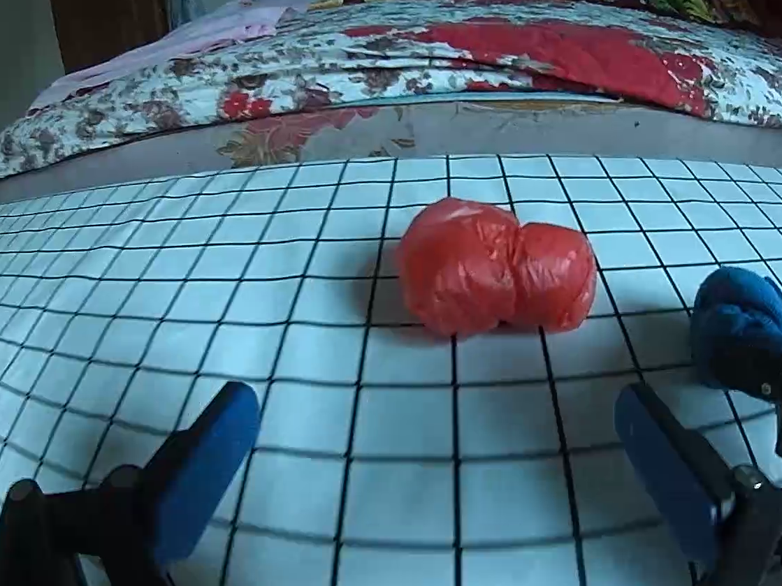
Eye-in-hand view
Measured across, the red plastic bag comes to 2.2 inches.
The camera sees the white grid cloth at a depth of 5.6 inches.
